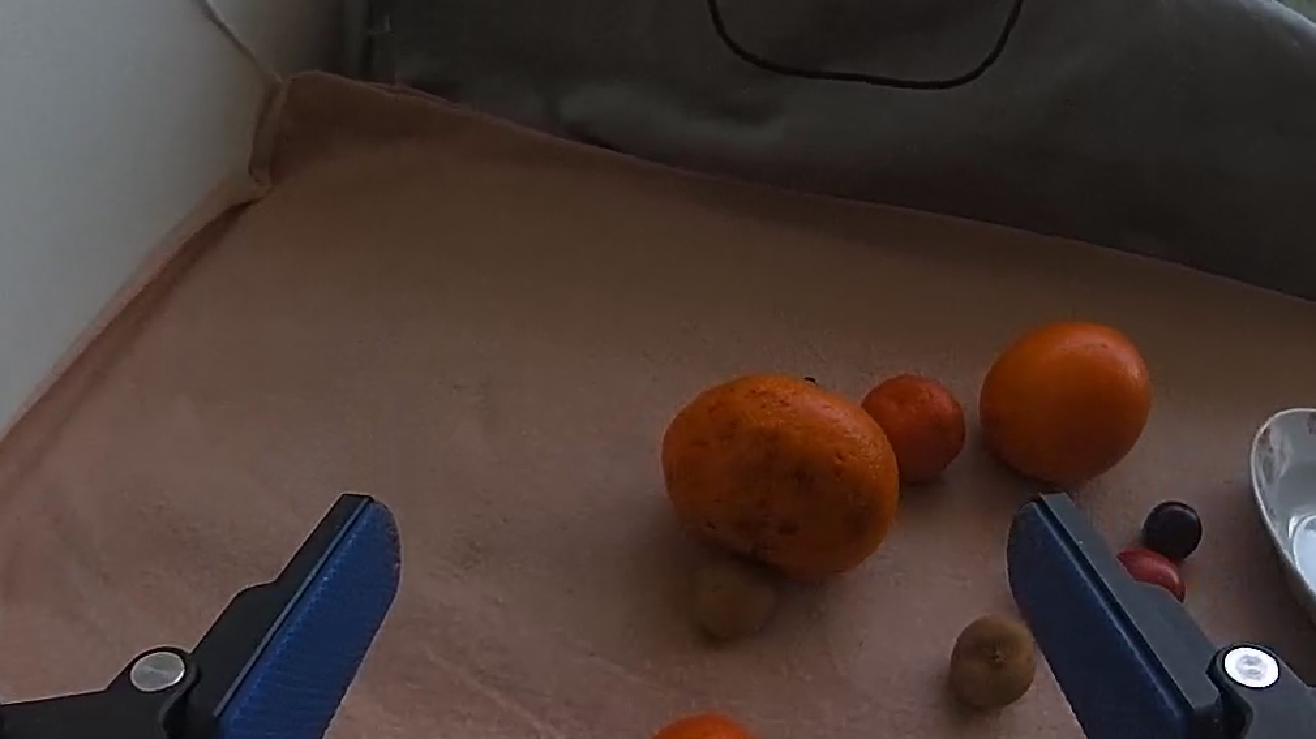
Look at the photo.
the larger speckled orange fruit at pixel (x=774, y=467) span across: 7.1 cm
the larger speckled orange fruit at pixel (x=774, y=467) depth from viewpoint: 21.2 cm
Euclidean distance the grey cushion at pixel (x=1165, y=114) to the larger speckled orange fruit at pixel (x=774, y=467): 31.7 cm
